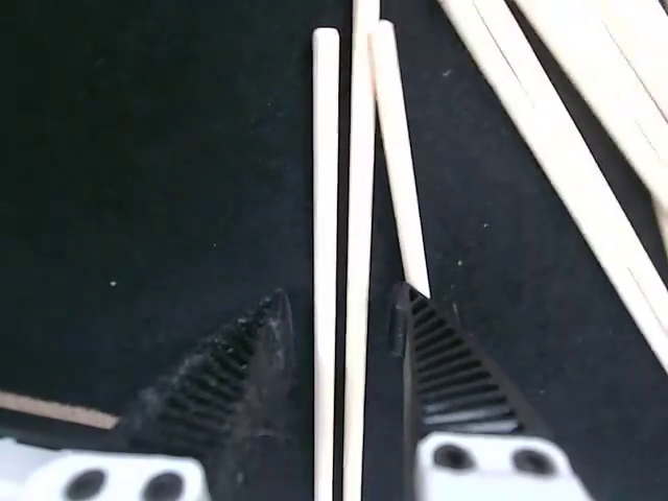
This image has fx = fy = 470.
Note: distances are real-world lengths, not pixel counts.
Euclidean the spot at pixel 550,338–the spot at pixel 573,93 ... 0.072 metres
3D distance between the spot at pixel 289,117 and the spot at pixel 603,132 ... 0.085 metres
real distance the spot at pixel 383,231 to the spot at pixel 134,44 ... 0.076 metres
